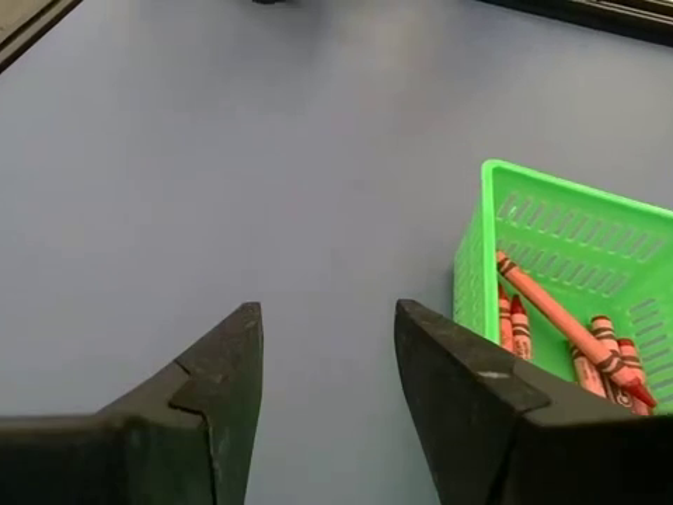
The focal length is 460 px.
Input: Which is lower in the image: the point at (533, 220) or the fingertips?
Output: the fingertips
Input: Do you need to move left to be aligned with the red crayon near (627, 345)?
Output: no
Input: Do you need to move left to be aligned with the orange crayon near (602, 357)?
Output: no
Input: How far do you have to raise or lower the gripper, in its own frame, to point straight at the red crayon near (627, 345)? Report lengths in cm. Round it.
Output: 6 cm down
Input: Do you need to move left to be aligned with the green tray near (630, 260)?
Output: no
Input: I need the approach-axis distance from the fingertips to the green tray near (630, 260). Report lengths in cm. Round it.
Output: about 11 cm
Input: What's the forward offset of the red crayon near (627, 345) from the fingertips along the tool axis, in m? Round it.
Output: about 0.09 m
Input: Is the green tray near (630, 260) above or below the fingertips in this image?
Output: above
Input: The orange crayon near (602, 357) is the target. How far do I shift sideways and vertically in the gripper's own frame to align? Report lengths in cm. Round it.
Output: 13 cm to the right, 6 cm down
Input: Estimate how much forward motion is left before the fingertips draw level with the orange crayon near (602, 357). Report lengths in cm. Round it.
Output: about 7 cm
